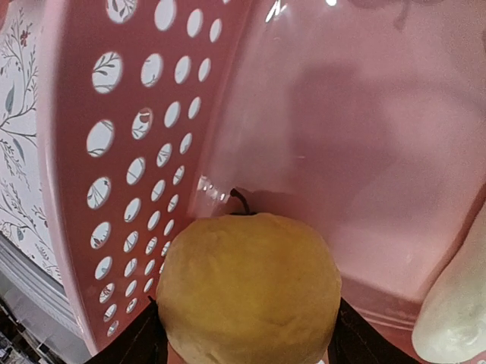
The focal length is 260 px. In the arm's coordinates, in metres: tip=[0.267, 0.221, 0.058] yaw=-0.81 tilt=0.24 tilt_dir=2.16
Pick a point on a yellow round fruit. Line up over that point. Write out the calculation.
Yellow round fruit: at (248, 290)
Where the gripper would land: (267, 245)
Gap right in the image ≈ 0.004 m
Gap up in the image ≈ 0.028 m (measured parallel to the ground, though from here the point appears below the landing spot)
Image right, in the arm's axes = (cos(yaw), sin(yaw)) = (cos(-0.81), sin(-0.81)) = (0.689, -0.724)
Image up, in the arm's axes = (-sin(yaw), cos(yaw)) = (0.724, 0.689)
Move = gap right · image right + gap up · image up = 0.004 · (0.689, -0.724) + 0.028 · (0.724, 0.689) = (0.023, 0.016) m
New position = tip + move = (0.267, 0.221) + (0.023, 0.016) = (0.290, 0.237) m
Length of the move = √(0.023² + 0.016²) = 0.028 m
Lined up already (within 0.02 m)? 0.028 ≥ 0.02, so no
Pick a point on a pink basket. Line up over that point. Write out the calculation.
Pink basket: at (331, 108)
Where the gripper would land: (267, 245)
Gap right in the image ≈ 0.027 m
Gap up in the image ≈ 0.073 m
Image right, in the arm's axes = (cos(yaw), sin(yaw)) = (cos(-0.81), sin(-0.81)) = (0.689, -0.724)
Image up, in the arm's axes = (-sin(yaw), cos(yaw)) = (0.724, 0.689)
Move = gap right · image right + gap up · image up = 0.027 · (0.689, -0.724) + 0.073 · (0.724, 0.689) = (0.071, 0.031) m
New position = tip + move = (0.267, 0.221) + (0.071, 0.031) = (0.338, 0.252) m
Length of the move = √(0.071² + 0.031²) = 0.077 m
Lined up already (within 0.02 m)? 0.077 ≥ 0.02, so no
